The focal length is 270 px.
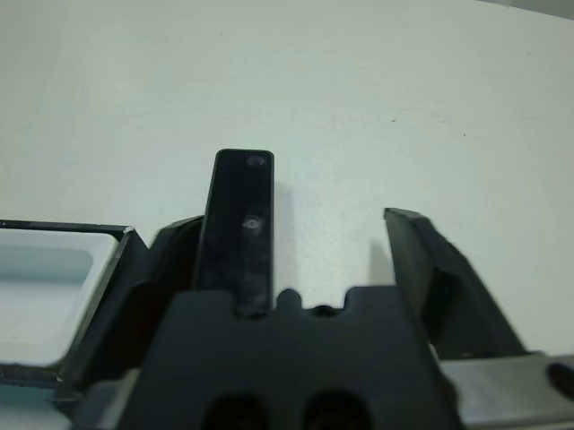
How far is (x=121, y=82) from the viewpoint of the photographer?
18.7 centimetres

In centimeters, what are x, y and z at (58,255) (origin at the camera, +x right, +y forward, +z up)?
(-7.8, 8.6, -0.8)

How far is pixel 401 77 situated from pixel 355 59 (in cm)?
4.5

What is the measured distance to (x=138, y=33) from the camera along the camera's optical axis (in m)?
0.239

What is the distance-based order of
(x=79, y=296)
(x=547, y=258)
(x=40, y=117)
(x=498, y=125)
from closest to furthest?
(x=79, y=296), (x=547, y=258), (x=40, y=117), (x=498, y=125)

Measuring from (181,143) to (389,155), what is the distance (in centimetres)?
12.4

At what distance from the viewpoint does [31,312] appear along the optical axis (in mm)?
90

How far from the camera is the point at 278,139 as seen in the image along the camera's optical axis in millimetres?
163

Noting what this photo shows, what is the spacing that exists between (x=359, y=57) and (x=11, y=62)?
290 millimetres

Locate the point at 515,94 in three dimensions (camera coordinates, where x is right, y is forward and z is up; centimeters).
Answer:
(18.9, 22.6, 11.7)

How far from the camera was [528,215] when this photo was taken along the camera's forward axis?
142 mm

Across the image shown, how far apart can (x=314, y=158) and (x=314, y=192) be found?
0.090 ft

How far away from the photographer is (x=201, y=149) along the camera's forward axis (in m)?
0.152

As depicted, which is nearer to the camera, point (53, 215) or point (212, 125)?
point (53, 215)

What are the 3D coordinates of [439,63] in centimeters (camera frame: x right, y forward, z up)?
(13.4, 24.9, 15.8)

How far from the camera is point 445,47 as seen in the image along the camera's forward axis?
10.80 inches

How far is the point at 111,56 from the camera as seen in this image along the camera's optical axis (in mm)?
209

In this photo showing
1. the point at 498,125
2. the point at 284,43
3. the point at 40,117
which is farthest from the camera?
the point at 284,43

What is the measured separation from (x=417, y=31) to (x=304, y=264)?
1.070ft

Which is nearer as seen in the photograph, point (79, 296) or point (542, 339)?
point (79, 296)

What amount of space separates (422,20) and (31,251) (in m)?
0.431

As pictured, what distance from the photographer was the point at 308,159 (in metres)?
0.154
